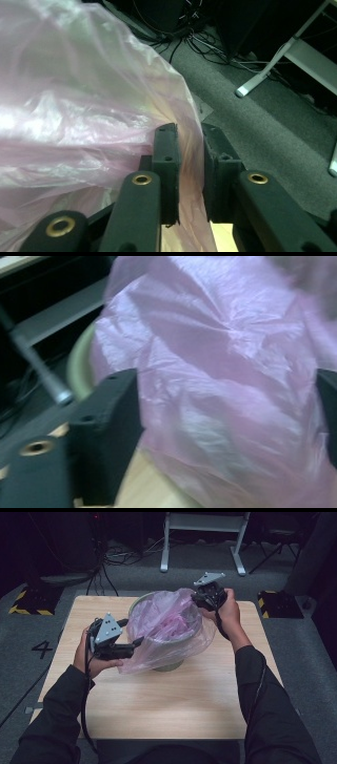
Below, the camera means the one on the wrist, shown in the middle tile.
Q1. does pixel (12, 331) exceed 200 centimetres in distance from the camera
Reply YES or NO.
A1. NO

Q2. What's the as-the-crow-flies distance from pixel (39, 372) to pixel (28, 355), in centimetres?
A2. 11.7 centimetres

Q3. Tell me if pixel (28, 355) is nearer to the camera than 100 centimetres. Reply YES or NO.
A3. NO

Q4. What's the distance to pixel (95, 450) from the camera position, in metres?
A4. 0.075 metres

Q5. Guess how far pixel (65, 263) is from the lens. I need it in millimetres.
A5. 1869 millimetres

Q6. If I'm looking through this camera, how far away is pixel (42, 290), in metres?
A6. 1.864 metres

